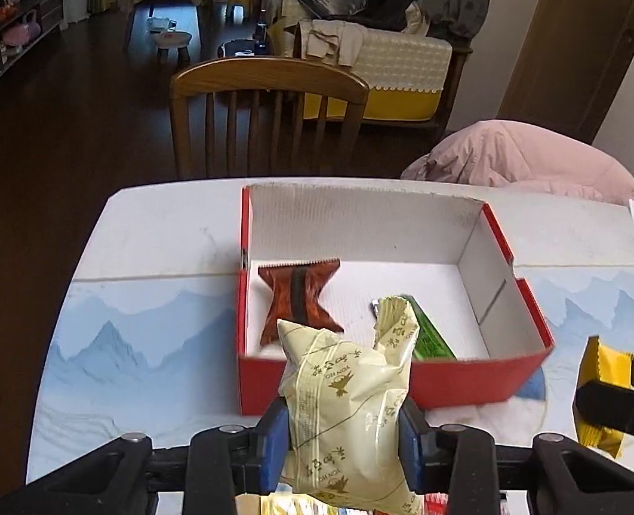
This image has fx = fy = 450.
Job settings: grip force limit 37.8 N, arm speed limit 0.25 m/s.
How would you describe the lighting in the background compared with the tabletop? The background is dim, while the tabletop is more brightly lit.
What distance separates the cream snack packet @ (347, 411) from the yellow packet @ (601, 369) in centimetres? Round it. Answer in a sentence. The distance from the cream snack packet @ (347, 411) to the yellow packet @ (601, 369) is 13 centimetres.
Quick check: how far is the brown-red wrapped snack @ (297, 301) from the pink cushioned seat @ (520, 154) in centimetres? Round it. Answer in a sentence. The real-world distance between the brown-red wrapped snack @ (297, 301) and the pink cushioned seat @ (520, 154) is approximately 69 centimetres.
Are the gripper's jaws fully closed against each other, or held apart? Held apart, partly open
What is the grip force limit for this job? 37.8 N
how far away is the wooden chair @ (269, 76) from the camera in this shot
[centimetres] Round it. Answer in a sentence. Seen from the camera, the wooden chair @ (269, 76) lies at a depth of 96 centimetres.
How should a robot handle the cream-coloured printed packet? Hold it with a gentle grip so the soft wrapper isn't crushed or torn.
